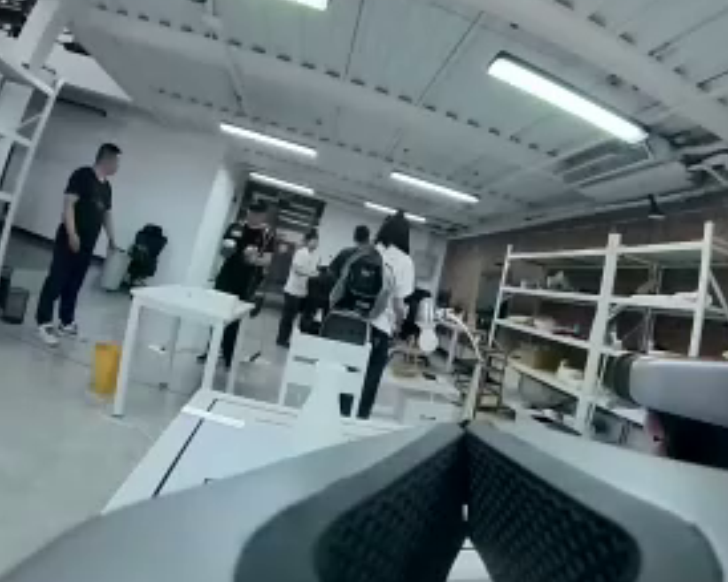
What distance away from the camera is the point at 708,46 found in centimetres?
152.0

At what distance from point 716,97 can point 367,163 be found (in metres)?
4.17

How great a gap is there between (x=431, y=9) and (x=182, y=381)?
11.184 feet

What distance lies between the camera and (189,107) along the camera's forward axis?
17.035ft

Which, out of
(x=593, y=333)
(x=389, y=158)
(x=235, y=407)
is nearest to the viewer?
(x=235, y=407)

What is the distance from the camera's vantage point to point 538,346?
415.4 cm

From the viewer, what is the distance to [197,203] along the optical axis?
18.975ft

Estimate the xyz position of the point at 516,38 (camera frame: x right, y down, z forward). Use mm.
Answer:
(965, -1668, 2173)

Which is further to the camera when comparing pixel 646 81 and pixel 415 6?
pixel 415 6

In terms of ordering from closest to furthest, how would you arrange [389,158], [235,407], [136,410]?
[235,407], [136,410], [389,158]

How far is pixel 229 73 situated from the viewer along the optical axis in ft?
13.07

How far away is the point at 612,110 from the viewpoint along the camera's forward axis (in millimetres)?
2044

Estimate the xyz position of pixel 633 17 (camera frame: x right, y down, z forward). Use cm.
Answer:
(148.4, -153.5, 158.8)

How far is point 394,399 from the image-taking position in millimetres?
3534

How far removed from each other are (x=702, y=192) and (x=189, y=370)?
4.88 m

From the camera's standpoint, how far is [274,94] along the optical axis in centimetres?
433.1

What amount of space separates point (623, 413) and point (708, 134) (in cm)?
240.7

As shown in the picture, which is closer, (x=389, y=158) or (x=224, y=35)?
(x=224, y=35)

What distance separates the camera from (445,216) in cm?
547.8

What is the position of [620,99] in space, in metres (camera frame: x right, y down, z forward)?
(1.928, -1.436, 2.406)

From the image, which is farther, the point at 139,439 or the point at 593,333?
the point at 593,333

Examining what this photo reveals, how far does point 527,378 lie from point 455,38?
407.4cm

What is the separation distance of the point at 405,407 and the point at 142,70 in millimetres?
4961
